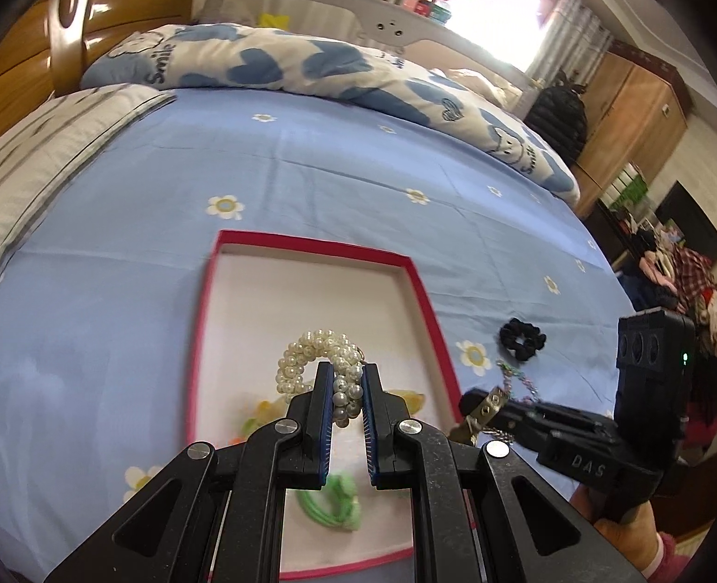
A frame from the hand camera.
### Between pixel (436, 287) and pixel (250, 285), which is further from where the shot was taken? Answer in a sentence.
Between pixel (436, 287) and pixel (250, 285), the one that lies farther from the camera is pixel (436, 287).

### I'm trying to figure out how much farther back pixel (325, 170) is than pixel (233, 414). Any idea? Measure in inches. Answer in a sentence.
The extra depth of pixel (325, 170) over pixel (233, 414) is 10.1 inches.

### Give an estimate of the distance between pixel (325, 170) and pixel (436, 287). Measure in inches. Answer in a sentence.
distance from pixel (325, 170) to pixel (436, 287) is roughly 10.1 inches

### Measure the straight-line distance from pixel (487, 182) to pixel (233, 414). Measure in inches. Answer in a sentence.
In the real scene, pixel (487, 182) and pixel (233, 414) are separated by 31.6 inches, point to point.

